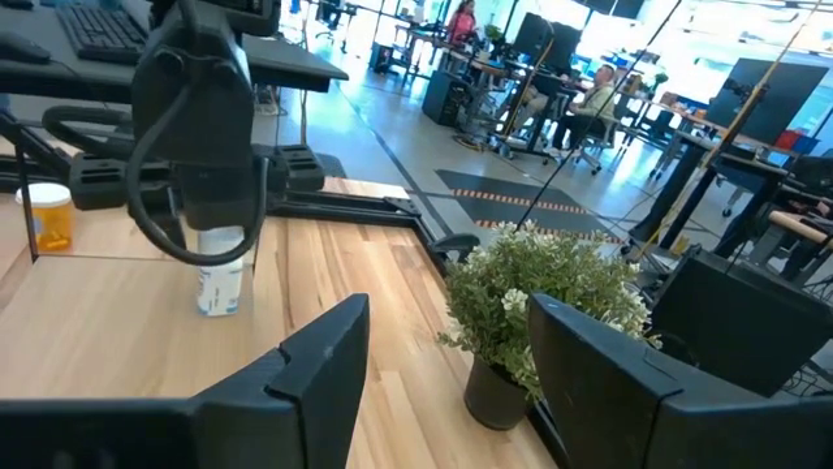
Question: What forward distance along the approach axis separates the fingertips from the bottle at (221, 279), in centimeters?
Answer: The bottle at (221, 279): 25.1 centimeters.

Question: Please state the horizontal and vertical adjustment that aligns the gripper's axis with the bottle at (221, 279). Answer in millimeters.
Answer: Move 190 millimeters to the left and 115 millimeters down.

